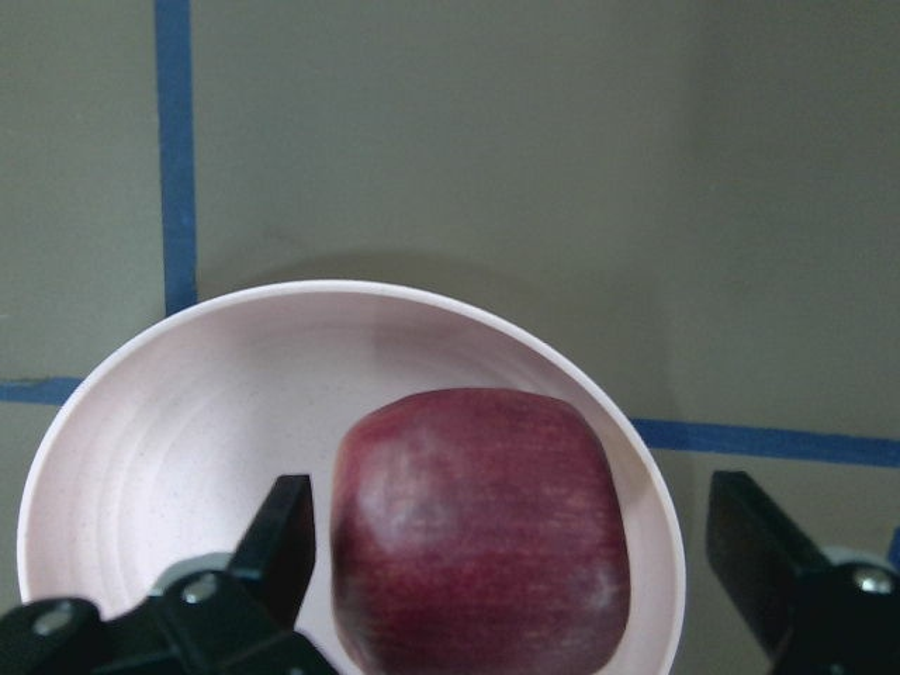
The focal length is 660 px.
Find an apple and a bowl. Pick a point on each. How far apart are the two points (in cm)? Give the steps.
Apple: at (480, 554), depth ≈ 13.3 cm
Bowl: at (239, 393), depth ≈ 20.2 cm
Difference in the image plane ≈ 7.7 cm
Depth difference = 20.2 - 13.3 = 6.9 cm
Distance = sqrt(difference in the image plane^2 + depth difference^2) = sqrt(7.7^2 + 6.9^2) = 10.3 cm
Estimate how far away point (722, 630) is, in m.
0.230
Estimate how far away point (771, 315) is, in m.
0.200
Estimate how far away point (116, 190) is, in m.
0.194
